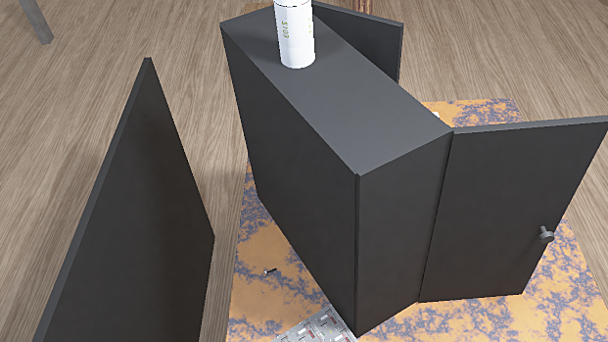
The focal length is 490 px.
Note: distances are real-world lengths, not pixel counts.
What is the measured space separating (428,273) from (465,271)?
7.9 centimetres

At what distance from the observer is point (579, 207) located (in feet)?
6.889

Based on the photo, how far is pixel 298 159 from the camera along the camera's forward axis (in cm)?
87.0

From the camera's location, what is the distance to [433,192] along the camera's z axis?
0.802m

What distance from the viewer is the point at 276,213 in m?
1.215

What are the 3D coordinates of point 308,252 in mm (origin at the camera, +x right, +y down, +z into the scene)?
(11, 182, 1087)

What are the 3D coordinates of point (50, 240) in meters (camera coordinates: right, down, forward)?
(-1.125, 0.309, 2.193)

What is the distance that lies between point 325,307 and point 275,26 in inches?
23.54

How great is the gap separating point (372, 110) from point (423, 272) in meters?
0.418

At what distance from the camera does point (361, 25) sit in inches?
38.01

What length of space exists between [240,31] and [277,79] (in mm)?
177

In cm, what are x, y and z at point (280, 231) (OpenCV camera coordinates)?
(-6.0, 15.7, 125.4)

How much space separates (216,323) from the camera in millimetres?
1856

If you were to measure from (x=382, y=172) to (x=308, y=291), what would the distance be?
533 mm

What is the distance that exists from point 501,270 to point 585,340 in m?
0.235

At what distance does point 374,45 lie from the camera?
0.980 m

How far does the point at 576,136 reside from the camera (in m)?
0.724

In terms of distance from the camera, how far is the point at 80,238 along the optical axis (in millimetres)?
1020
